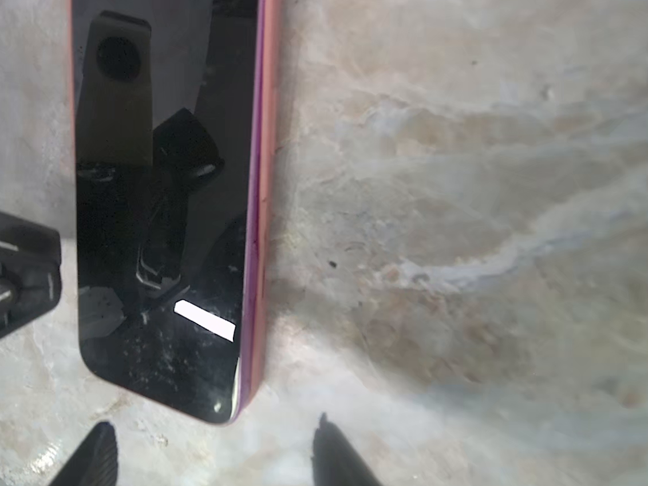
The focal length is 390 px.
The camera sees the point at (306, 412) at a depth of 5.4 in.
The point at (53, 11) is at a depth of 4.8 in.
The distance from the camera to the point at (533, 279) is 4.5 in.
